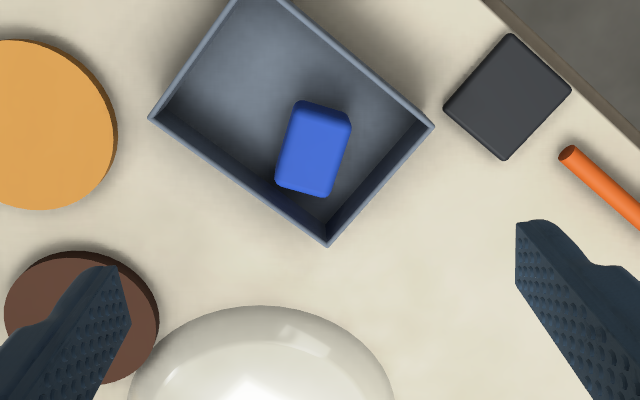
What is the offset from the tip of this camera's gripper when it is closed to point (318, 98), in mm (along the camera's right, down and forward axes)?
(0, -77, 154)

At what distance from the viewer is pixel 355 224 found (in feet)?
1.16

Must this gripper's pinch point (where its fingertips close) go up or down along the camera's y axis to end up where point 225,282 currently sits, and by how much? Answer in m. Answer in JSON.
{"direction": "down", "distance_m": 0.031}

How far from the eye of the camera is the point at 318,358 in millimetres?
369

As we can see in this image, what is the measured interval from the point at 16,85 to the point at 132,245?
0.11m

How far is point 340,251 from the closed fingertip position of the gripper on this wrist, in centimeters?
19.7

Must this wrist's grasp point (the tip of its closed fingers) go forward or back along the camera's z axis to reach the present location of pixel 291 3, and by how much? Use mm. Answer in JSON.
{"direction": "forward", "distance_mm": 124}

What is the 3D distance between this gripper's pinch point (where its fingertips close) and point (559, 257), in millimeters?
64

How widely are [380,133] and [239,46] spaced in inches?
3.58

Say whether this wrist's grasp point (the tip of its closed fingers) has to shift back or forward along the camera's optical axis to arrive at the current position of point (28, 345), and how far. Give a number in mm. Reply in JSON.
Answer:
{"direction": "back", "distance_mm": 39}

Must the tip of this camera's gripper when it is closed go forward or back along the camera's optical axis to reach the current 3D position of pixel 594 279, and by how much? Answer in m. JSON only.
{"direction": "back", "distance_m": 0.039}

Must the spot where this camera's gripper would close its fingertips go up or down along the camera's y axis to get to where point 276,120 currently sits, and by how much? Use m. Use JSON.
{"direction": "up", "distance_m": 0.066}

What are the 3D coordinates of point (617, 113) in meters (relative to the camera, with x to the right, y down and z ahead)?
(0.205, -0.060, 0.394)

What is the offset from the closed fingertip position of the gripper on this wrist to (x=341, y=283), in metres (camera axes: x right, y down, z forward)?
(0.014, 0.032, 0.205)

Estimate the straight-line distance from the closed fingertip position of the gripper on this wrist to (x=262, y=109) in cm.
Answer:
17.3

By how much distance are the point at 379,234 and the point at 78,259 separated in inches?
7.22

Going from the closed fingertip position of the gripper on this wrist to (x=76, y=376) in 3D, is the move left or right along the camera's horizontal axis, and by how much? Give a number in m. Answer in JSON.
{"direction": "left", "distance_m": 0.055}

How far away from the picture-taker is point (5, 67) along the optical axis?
0.998 ft

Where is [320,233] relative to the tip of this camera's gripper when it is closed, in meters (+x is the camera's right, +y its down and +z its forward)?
(0.001, -0.002, 0.162)

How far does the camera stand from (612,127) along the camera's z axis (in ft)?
1.10
